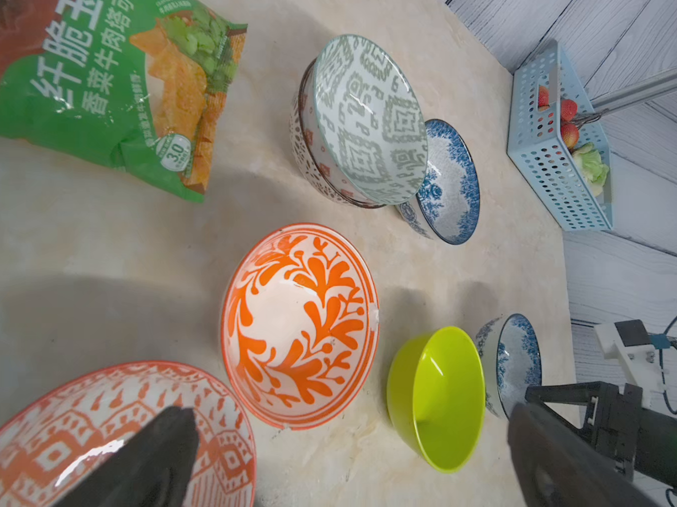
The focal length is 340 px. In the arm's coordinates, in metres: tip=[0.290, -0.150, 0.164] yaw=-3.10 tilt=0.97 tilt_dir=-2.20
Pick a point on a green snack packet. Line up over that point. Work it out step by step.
Green snack packet: at (17, 33)
Spot straight below the gripper: (175, 355)
Error right in the image ≈ -0.090 m
Error up in the image ≈ 0.138 m
Image right, in the arm's axes = (cos(yaw), sin(yaw)) = (cos(-3.10), sin(-3.10)) = (-0.999, -0.042)
Image up, in the arm's axes = (-sin(yaw), cos(yaw)) = (0.042, -0.999)
Move = error right × image right + error up × image up = -0.090 × (-0.999, -0.042) + 0.138 × (0.042, -0.999) = (0.096, -0.134) m
Goal = tip + move = (0.290, -0.150) + (0.096, -0.134) = (0.386, -0.284) m
Distance to move = √(0.096² + (-0.134)²) = 0.165 m
Lined up before the move (within 0.02 m)? 0.165 ≥ 0.02, so no
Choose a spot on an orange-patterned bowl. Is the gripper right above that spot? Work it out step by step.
Orange-patterned bowl: at (301, 310)
Spot straight below the gripper: (175, 355)
Error right in the image ≈ 0.081 m
Error up in the image ≈ 0.024 m
Image right, in the arm's axes = (cos(yaw), sin(yaw)) = (cos(-3.10), sin(-3.10)) = (-0.999, -0.042)
Image up, in the arm's axes = (-sin(yaw), cos(yaw)) = (0.042, -0.999)
Move = error right × image right + error up × image up = 0.081 × (-0.999, -0.042) + 0.024 × (0.042, -0.999) = (-0.080, -0.027) m
Goal = tip + move = (0.290, -0.150) + (-0.080, -0.027) = (0.210, -0.177) m
Distance to move = √((-0.080)² + (-0.027)²) = 0.084 m
Lined up (within 0.02 m)? 0.084 ≥ 0.02, so no
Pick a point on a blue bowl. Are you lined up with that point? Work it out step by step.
Blue bowl: at (441, 212)
Spot straight below the gripper: (175, 355)
Error right in the image ≈ 0.247 m
Error up in the image ≈ 0.118 m
Image right, in the arm's axes = (cos(yaw), sin(yaw)) = (cos(-3.10), sin(-3.10)) = (-0.999, -0.042)
Image up, in the arm's axes = (-sin(yaw), cos(yaw)) = (0.042, -0.999)
Move = error right × image right + error up × image up = 0.247 × (-0.999, -0.042) + 0.118 × (0.042, -0.999) = (-0.242, -0.128) m
Goal = tip + move = (0.290, -0.150) + (-0.242, -0.128) = (0.048, -0.278) m
Distance to move = √((-0.242)² + (-0.128)²) = 0.274 m
Lined up (within 0.02 m)? 0.274 ≥ 0.02, so no
